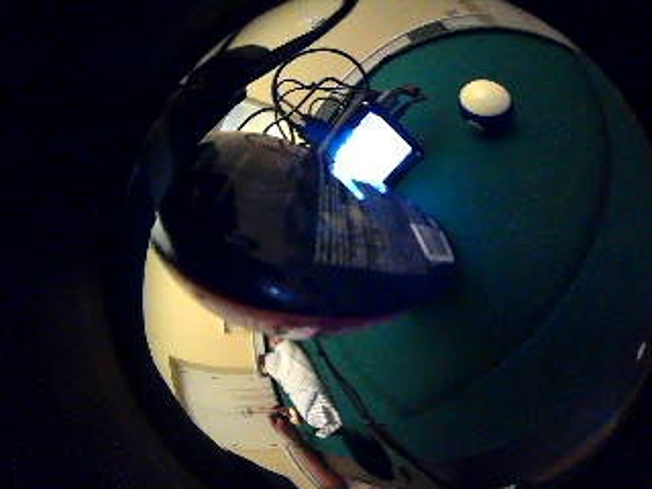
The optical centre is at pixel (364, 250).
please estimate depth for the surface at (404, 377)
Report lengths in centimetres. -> ~13.6 cm
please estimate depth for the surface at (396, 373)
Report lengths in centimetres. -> ~14.6 cm
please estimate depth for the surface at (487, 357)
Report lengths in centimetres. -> ~8.1 cm
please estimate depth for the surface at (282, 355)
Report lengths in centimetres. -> ~31.7 cm
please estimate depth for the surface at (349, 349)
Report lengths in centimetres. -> ~21.9 cm
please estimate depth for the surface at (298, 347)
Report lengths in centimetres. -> ~33.2 cm
